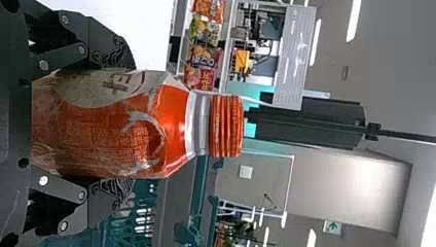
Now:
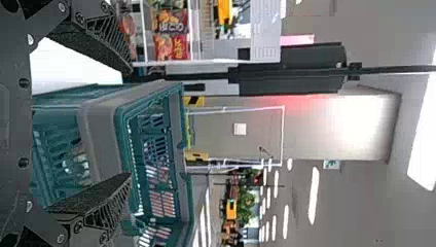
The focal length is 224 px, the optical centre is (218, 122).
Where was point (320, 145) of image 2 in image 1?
[325, 203]
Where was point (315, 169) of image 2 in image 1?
[312, 231]
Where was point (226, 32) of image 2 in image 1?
[239, 79]
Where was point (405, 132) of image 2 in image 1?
[417, 204]
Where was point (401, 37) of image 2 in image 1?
[412, 110]
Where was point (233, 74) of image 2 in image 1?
[254, 114]
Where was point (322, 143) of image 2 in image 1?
[328, 201]
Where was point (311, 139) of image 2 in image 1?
[317, 195]
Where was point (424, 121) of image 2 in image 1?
out of view
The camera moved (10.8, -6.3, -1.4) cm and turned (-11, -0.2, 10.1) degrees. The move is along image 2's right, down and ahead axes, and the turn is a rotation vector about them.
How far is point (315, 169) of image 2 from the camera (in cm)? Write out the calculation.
In image 1: (312, 231)
Lens distortion: small
Corrected for the turn = (312, 231) rotated by (11, 0.2, -10.1) degrees = (320, 166)
Parallax in x = 320 - 315 = 5 px, too small to triangulate
Depth by eye ≈ 434.0 cm
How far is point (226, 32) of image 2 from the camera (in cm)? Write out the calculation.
In image 1: (239, 79)
Lens distortion: small
Corrected for the turn = (239, 79) rotated by (11, 0.2, -10.1) degrees = (229, 29)
Parallax in x = 229 - 226 = 3 px, too small to triangulate
Depth by eye ≈ 811.4 cm
